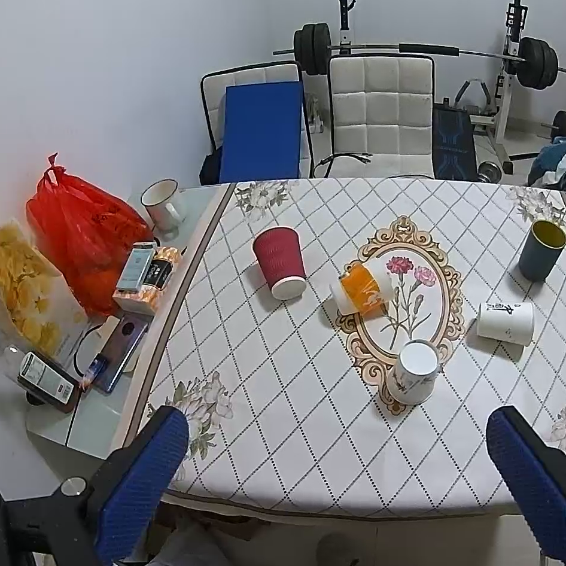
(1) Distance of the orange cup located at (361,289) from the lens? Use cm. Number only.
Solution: 56.3
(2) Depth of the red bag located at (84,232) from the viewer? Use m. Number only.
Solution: 0.582
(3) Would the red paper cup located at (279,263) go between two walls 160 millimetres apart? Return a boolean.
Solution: true
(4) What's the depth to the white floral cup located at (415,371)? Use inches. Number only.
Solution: 17.8
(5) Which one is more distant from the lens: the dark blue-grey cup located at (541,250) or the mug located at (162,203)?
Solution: mug
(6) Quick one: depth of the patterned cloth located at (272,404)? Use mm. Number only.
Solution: 530
